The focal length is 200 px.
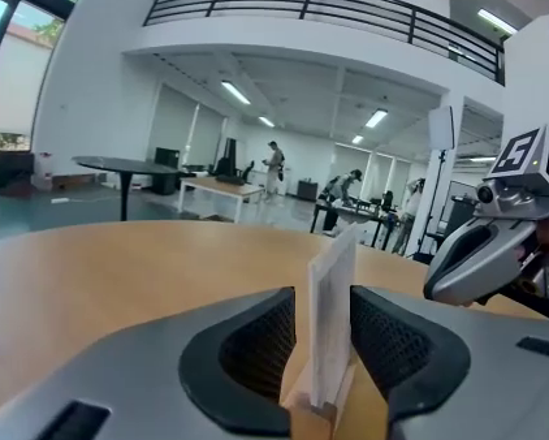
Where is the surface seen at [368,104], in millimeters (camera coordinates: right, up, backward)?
(1687, 2162, -2993)

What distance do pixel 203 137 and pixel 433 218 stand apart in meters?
5.741

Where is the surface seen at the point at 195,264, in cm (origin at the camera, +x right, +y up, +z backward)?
(-11.9, -6.8, -30.1)

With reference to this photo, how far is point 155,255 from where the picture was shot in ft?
0.968

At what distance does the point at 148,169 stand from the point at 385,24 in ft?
9.994

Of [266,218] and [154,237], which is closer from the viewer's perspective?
[154,237]

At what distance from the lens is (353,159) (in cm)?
472.4

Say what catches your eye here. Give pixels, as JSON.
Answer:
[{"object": "card", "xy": [333, 284]}, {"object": "small wooden holder", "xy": [311, 426]}]

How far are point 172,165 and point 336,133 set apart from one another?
12.919ft

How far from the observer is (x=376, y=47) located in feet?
4.897

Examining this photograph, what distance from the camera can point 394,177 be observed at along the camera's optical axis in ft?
14.404

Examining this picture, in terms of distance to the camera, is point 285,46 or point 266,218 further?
point 266,218

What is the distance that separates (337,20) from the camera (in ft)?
5.462

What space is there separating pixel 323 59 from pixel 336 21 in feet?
2.185

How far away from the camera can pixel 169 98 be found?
3.974 metres

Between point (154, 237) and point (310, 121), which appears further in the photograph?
point (310, 121)

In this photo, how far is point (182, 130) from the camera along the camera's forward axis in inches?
189.86

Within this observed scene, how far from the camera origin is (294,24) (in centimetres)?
166.5
